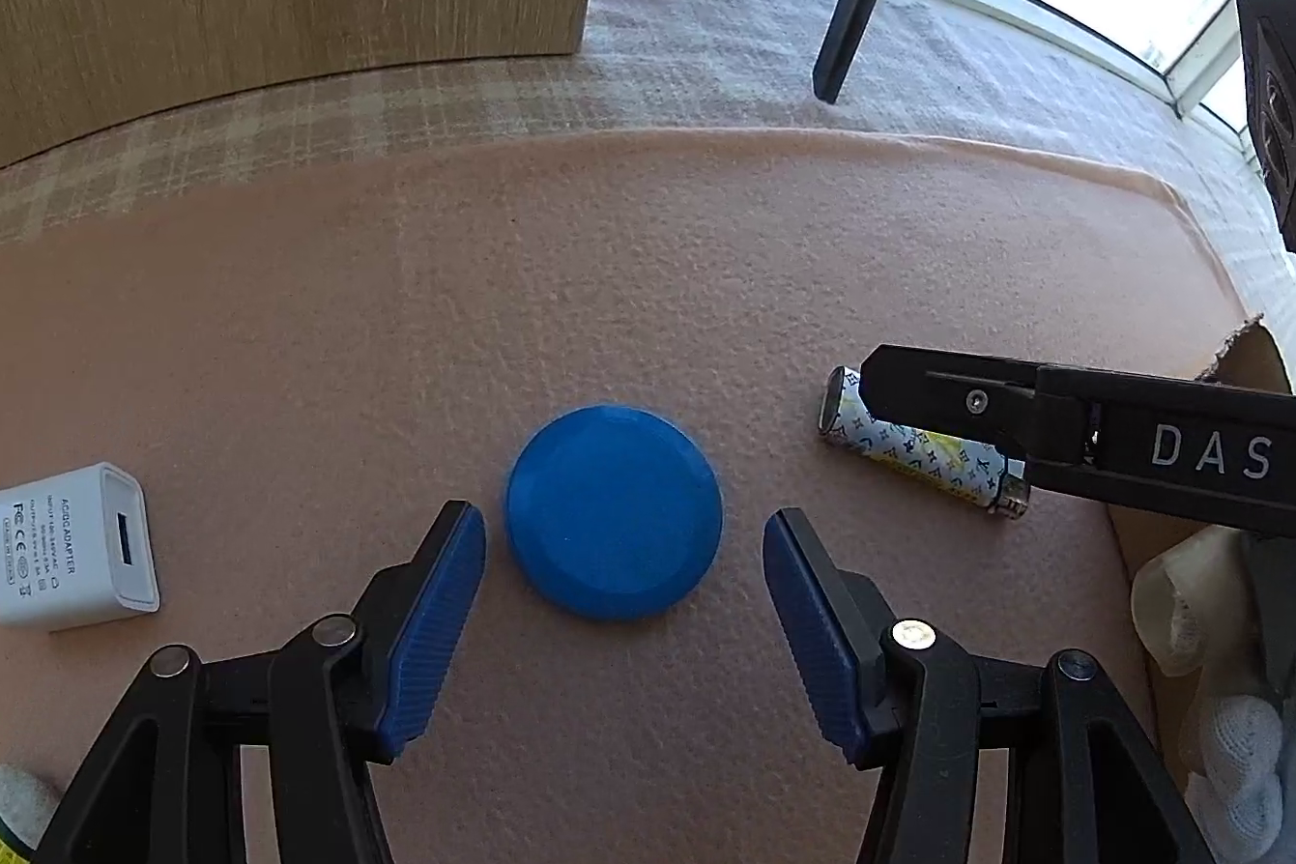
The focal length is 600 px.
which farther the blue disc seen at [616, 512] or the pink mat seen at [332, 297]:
pink mat
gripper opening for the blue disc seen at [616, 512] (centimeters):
5
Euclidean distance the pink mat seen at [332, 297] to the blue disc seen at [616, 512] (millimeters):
96
